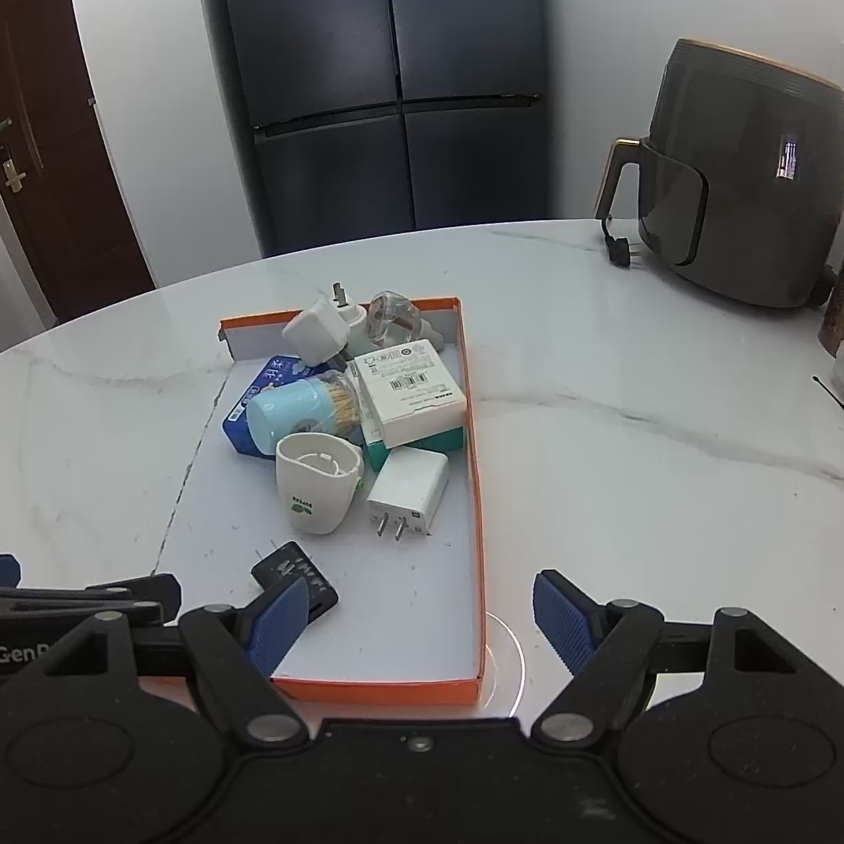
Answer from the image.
The span of the white plug adapter @ <411, 492> from edge to edge is 4.3 centimeters.
The camera sees the white carton @ <411, 386> at a depth of 33.4 centimeters.
In this photo, of the orange-rimmed box lid @ <475, 502> and the brown door @ <40, 151>, the one closer to the camera is the orange-rimmed box lid.
Checking the white cube charger @ <316, 333> against the blue cylinder @ <289, 413>, the one with less depth is the blue cylinder.
